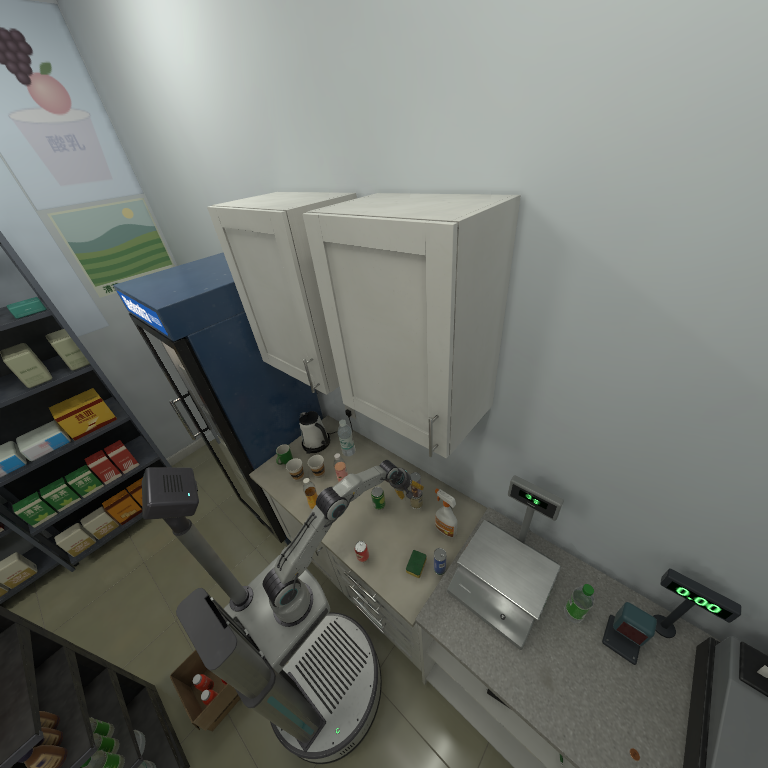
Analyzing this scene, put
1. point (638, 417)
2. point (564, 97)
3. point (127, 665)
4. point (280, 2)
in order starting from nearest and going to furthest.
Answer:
1. point (564, 97)
2. point (638, 417)
3. point (280, 2)
4. point (127, 665)

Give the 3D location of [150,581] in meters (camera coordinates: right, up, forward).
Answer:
(-1.695, -1.433, 2.412)

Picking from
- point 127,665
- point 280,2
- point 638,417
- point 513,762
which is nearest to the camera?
point 638,417

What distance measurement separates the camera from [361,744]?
1.666 m

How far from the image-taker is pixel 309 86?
1.109m

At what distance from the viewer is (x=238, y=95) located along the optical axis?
1.341 meters

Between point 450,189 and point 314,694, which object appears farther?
point 314,694

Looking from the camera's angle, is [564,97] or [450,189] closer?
[564,97]

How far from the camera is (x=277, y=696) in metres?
1.147

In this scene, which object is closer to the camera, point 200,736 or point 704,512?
point 704,512

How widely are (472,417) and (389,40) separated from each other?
1.106 m

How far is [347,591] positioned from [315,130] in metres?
2.284

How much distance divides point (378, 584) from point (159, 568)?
2.036m

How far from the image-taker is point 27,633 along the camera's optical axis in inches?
50.08

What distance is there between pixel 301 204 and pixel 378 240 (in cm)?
43.9

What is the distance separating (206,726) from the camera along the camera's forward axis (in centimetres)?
166.8

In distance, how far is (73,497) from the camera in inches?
91.90

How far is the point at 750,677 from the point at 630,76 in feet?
4.936

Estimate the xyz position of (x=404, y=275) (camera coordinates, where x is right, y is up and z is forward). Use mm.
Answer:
(52, 273, 836)

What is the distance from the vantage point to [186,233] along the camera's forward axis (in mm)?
2339

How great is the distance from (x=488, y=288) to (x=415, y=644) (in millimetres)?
1604

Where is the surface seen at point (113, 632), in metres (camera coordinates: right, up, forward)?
(-1.766, -1.622, 2.169)

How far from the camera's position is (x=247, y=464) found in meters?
1.954
